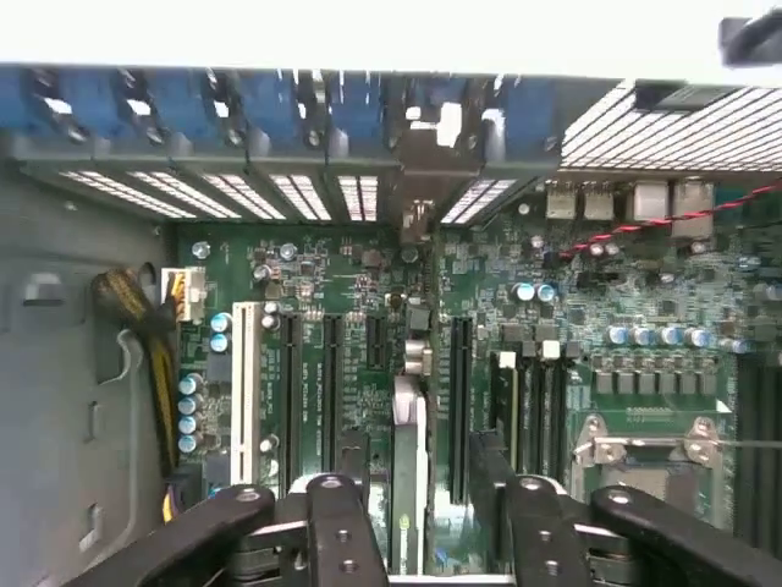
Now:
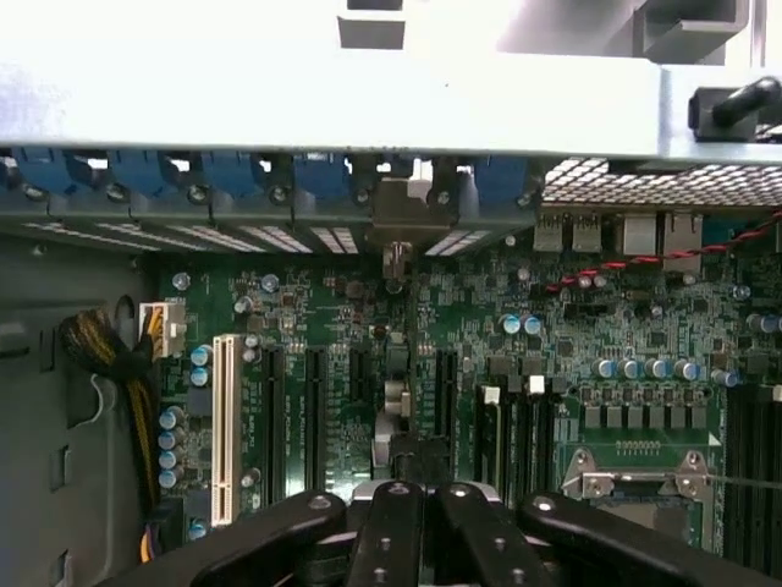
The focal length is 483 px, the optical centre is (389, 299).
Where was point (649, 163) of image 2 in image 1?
[676, 92]
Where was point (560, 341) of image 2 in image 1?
[572, 310]
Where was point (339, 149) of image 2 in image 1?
[383, 74]
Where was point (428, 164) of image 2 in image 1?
[457, 108]
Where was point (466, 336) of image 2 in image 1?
[480, 304]
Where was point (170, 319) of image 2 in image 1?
[192, 285]
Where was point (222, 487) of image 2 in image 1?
[242, 451]
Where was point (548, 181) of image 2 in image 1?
[566, 139]
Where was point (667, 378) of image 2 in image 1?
[677, 346]
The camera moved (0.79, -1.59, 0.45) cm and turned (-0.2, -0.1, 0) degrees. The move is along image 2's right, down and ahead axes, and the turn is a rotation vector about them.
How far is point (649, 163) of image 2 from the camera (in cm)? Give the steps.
In image 1: (676, 92)
Lens distortion: small
With the camera's turn undone = (676, 92) rotated by (0.2, 0.1, 0) degrees = (678, 90)
Shift in y = 90 - 163 = -73 px
Pixels from centre = 90 - 299 = -209 px
Depth = (focal length · move down - pixels from centre · move ahead) / shift = (483 · (-1.59) - (-209) · 0.45) / (-73) = (-767.97 - (-94.05)) / (-73) = -673.92 / (-73) = 9.2 cm
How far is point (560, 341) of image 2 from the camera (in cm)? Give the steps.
In image 1: (572, 310)
Lens distortion: small
With the camera's turn undone = (572, 310) rotated by (0.2, 0.1, 0) degrees = (573, 308)
Shift in y = 308 - 341 = -33 px
Pixels from centre = 308 - 299 = 9 px
Depth = (focal length · move down - pixels from centre · move ahead) / shift = (483 · (-1.59) - 9 · 0.45) / (-33) = (-767.97 - 4.05) / (-33) = -772.02 / (-33) = 23.4 cm
